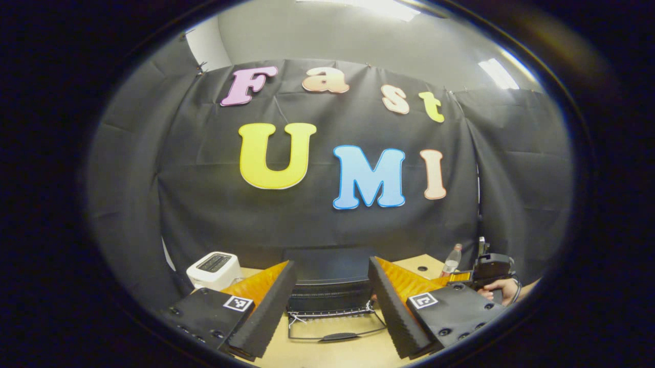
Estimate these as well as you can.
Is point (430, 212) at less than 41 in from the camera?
Yes

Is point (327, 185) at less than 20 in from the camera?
No

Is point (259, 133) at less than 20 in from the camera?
No

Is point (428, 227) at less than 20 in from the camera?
No

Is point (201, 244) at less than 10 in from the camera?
No

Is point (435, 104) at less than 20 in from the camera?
No

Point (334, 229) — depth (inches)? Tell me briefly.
28.2 in or so.

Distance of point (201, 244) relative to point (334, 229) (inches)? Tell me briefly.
About 28.4 in, straight-line.

